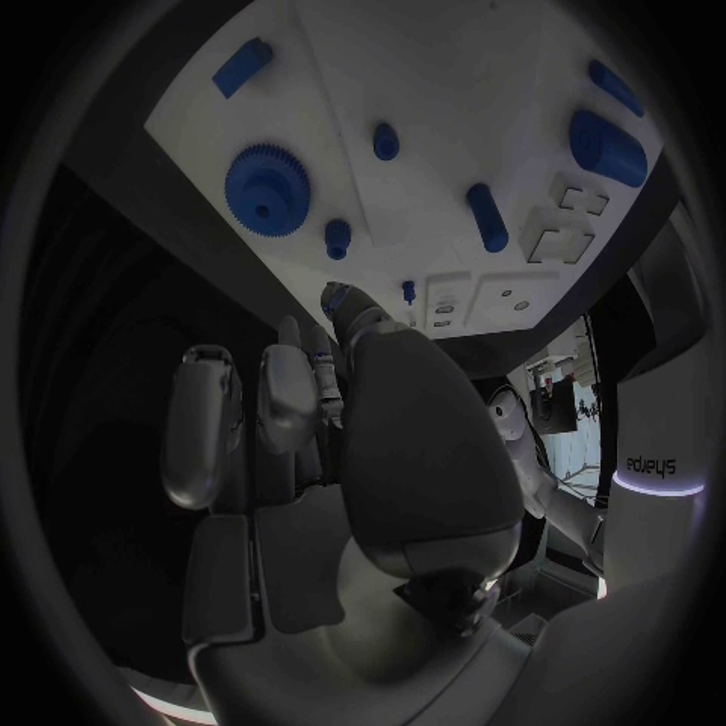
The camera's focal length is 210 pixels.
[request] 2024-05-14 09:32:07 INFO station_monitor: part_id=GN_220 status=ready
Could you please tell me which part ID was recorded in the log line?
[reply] The recorded part ID is GN_220.
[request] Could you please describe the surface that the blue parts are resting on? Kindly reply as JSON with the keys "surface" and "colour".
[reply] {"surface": "tabletop", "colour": "white"}
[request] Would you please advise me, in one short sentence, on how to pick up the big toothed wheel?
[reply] Grip it gently by its raised central hub or opposite sides of its rim, taking care not to damage the teeth.
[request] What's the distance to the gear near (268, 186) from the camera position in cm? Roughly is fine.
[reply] 10 centimetres
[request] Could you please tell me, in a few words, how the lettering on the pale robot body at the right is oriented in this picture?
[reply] It appears upside down.
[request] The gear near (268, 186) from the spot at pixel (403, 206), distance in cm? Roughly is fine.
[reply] 9 centimetres
